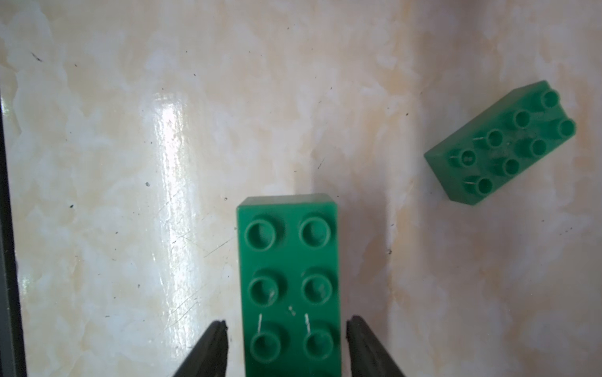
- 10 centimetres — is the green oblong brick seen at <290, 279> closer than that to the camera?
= yes
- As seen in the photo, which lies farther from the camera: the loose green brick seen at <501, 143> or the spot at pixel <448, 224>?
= spot at pixel <448, 224>
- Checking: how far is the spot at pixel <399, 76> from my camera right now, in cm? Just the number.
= 15.7
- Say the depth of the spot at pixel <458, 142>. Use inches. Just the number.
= 5.7
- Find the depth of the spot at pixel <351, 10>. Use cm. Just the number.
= 15.3
